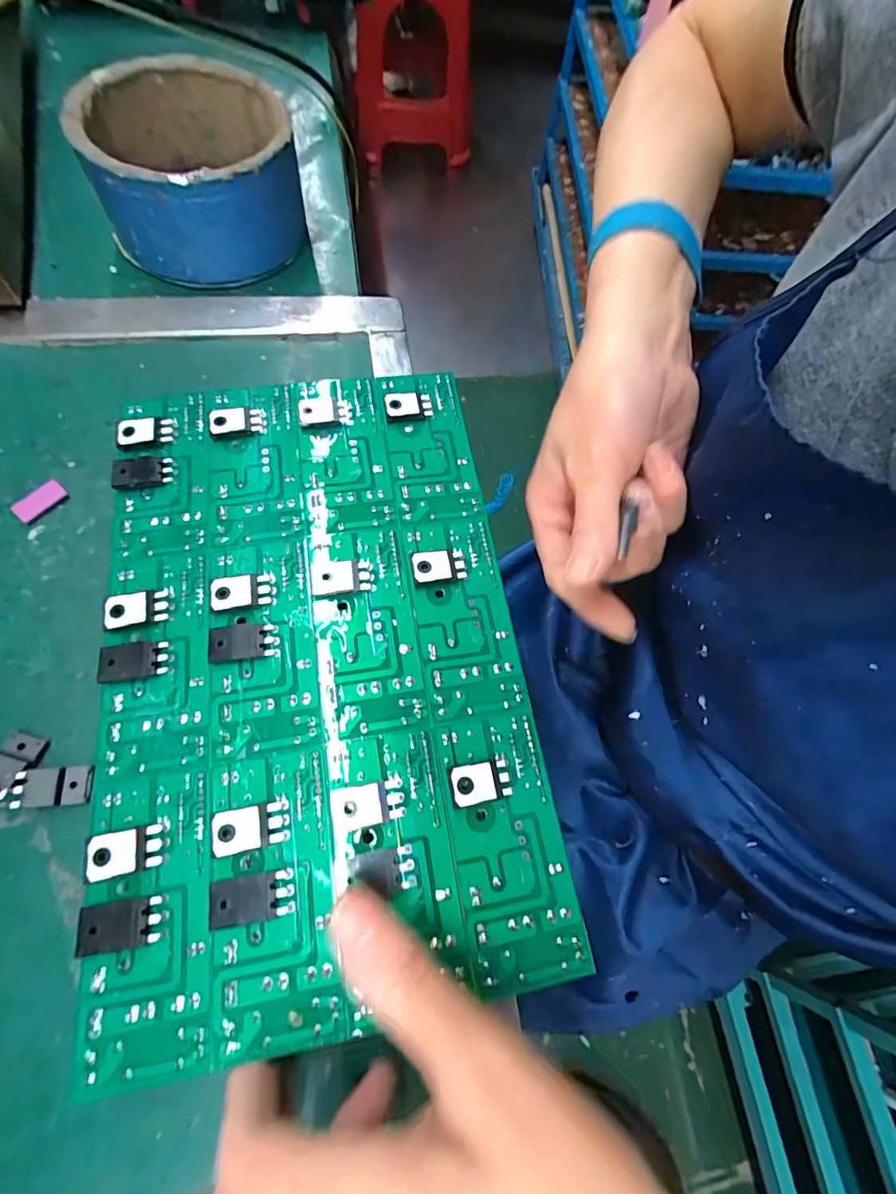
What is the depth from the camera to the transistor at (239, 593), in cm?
21.6
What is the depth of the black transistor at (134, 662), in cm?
20.5
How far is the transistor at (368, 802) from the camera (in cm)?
18.7
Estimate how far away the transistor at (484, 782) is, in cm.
19.4
